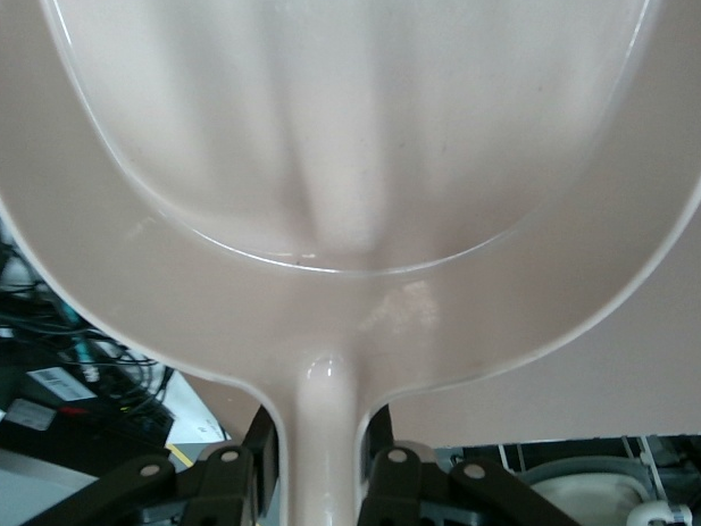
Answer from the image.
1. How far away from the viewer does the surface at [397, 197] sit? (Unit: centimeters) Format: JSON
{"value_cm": 18.6}
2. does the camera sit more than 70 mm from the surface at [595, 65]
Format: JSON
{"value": true}
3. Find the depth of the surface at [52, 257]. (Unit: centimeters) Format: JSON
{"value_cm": 14.2}
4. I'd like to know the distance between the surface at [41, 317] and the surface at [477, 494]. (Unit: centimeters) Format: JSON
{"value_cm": 61.1}
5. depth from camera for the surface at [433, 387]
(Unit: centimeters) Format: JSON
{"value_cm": 15.2}
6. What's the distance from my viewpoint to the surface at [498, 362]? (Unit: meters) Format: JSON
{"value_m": 0.149}
